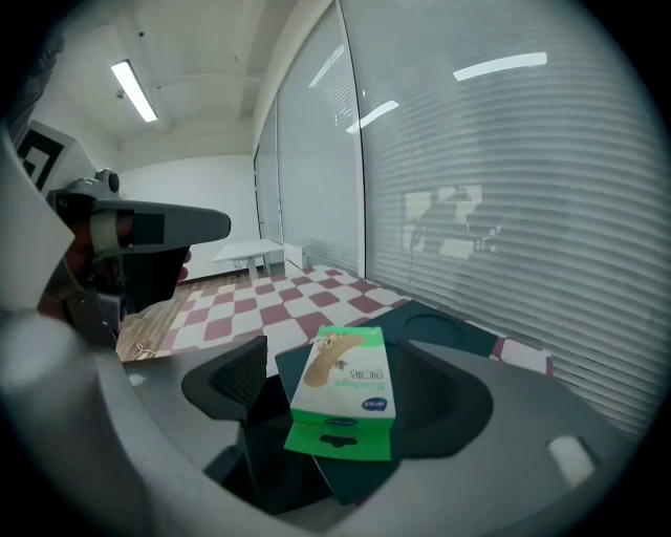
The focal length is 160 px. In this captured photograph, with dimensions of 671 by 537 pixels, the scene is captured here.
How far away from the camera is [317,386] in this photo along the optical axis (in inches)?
4.49

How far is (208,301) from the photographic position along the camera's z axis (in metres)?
0.395

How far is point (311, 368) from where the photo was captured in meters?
0.133

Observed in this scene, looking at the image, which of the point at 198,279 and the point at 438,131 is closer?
the point at 438,131

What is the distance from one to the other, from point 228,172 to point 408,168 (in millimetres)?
3347

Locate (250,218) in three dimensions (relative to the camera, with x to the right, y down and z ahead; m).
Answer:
(-1.645, -0.907, 2.800)

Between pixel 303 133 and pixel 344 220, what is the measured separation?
638 millimetres

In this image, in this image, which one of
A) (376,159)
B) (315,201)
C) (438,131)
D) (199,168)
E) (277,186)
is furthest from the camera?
(199,168)

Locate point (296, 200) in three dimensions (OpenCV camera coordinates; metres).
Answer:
(-0.258, -0.432, 1.001)

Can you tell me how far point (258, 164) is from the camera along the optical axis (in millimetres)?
2093

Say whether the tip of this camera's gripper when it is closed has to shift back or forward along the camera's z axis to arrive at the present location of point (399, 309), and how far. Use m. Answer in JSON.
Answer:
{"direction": "forward", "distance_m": 0.135}

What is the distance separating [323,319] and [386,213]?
342 mm

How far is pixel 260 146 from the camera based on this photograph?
1.816 m

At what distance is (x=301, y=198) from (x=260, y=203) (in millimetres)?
1791

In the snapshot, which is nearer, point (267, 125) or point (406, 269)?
point (406, 269)

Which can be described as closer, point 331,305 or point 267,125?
point 331,305

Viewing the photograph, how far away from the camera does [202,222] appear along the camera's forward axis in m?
0.089

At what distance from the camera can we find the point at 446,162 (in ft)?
0.869

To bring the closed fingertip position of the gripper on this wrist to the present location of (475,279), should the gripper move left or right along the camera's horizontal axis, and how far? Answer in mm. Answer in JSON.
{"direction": "right", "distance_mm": 303}

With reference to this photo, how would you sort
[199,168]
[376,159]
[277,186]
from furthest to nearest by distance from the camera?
[199,168] → [277,186] → [376,159]

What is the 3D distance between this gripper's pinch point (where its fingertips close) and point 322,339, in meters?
0.076

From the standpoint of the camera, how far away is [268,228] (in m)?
1.950

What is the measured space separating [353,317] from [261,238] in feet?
9.818

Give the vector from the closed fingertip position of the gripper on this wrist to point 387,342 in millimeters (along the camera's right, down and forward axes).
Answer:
(70, 40, 67)

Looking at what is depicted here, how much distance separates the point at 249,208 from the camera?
9.013ft

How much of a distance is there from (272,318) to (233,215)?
3097 millimetres

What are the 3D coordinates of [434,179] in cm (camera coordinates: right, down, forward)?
(22.7, -19.4, 29.9)
